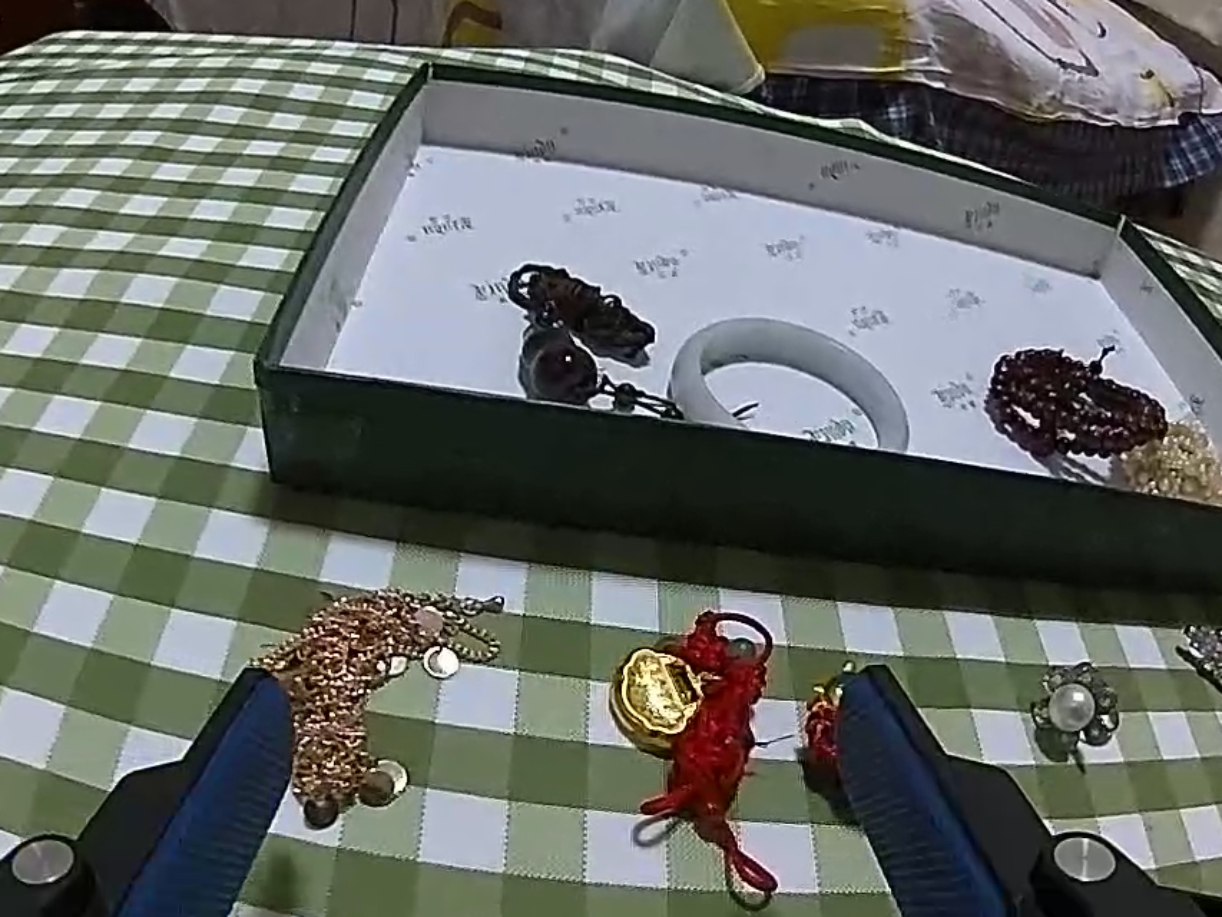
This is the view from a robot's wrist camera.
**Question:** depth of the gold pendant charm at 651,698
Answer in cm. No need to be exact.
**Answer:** 16 cm.

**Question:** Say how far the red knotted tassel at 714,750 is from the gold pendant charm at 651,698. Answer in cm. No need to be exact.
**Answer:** 2 cm.

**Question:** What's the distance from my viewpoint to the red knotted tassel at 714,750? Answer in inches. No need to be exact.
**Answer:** 6 in.

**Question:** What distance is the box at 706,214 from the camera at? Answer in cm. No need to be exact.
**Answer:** 33 cm.

